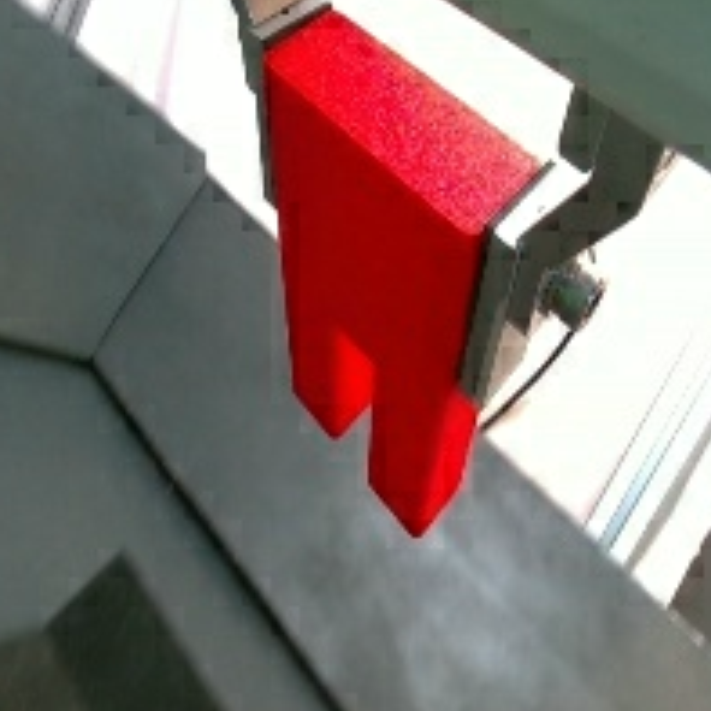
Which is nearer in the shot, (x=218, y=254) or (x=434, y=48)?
(x=218, y=254)

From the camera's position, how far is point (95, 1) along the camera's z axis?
2.826 feet

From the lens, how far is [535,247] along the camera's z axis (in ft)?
0.457

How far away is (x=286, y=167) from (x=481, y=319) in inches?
3.07

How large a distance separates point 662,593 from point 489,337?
0.383 m

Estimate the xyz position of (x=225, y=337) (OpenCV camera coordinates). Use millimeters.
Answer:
(-111, -11, 481)

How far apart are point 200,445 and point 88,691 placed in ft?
0.662

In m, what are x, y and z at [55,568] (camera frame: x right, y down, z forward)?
(-0.151, 0.081, 0.278)

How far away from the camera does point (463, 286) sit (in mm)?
152

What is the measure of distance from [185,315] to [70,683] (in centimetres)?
29.6

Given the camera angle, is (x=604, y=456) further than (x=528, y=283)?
Yes

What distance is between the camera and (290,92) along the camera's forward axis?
17.3cm

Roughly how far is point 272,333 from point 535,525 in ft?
0.796

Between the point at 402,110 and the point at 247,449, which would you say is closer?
the point at 402,110

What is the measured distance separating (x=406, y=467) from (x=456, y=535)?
199 millimetres

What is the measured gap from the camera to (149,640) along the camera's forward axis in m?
0.238

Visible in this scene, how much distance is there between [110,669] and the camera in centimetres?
23.1

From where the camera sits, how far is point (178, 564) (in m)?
0.349

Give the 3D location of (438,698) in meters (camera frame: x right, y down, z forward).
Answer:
(0.051, 0.157, 0.340)

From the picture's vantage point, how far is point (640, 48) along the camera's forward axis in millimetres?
91

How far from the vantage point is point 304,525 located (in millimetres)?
394

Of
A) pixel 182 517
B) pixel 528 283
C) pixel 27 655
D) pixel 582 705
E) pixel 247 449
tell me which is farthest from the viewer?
pixel 247 449

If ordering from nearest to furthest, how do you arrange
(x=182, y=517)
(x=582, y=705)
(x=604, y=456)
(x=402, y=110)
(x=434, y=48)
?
(x=402, y=110), (x=582, y=705), (x=182, y=517), (x=604, y=456), (x=434, y=48)
